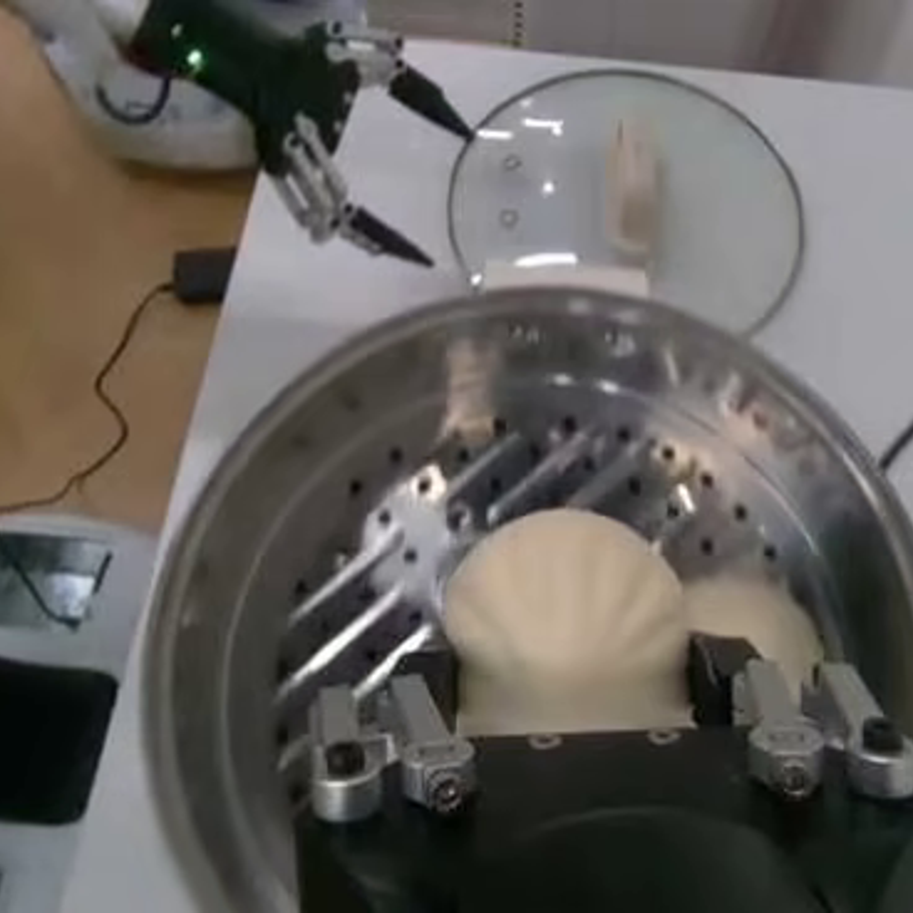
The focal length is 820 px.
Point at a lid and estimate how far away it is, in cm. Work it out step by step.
Position in the image: (534, 219)
Edge pixels: (460, 158), (799, 223)
Size in the image = √((799 − 460)² + (223 − 158)²) = 345 px
Actual size ≈ 27.3 cm
Depth = focal length × actual size ÷ size in the image = 820 × 27.3 ÷ 345 = 64.9 cm
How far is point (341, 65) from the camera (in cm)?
45.9
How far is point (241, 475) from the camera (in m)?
0.33
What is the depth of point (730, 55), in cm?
98.4
